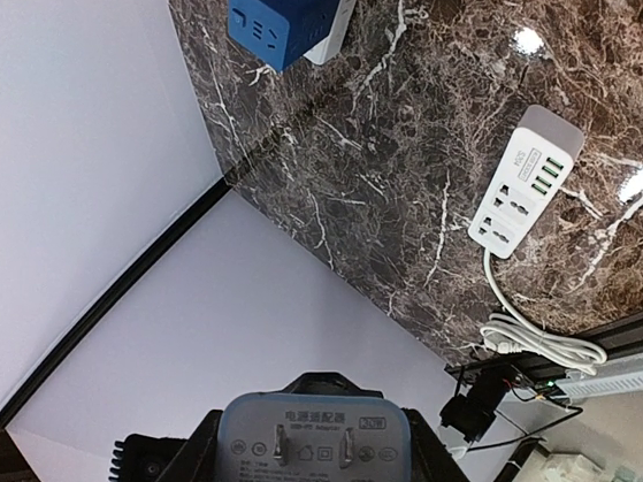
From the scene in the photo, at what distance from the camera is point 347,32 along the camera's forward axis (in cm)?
31.7

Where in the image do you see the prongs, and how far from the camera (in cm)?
(281, 448), 7.1 cm

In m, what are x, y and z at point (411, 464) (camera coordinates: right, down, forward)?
(0.020, 0.049, 0.075)

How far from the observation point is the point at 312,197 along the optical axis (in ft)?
2.162

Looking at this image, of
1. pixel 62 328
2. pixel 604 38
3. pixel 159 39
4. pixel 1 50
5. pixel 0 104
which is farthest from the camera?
pixel 62 328

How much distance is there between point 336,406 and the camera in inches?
3.07

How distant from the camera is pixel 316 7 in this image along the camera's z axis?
23.6cm

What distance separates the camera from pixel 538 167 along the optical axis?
24.7cm

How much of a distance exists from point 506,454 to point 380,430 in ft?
3.169

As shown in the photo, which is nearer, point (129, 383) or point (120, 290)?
point (129, 383)

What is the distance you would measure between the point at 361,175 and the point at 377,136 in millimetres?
92

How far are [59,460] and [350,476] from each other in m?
1.079

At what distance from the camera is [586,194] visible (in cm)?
26.5

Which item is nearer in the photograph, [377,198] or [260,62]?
[260,62]

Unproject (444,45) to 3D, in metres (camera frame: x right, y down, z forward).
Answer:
(0.093, -0.146, 0.261)

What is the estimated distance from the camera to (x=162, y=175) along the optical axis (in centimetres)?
80.4

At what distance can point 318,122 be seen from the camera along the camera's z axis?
0.469 meters

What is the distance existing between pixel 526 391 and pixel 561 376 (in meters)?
0.134
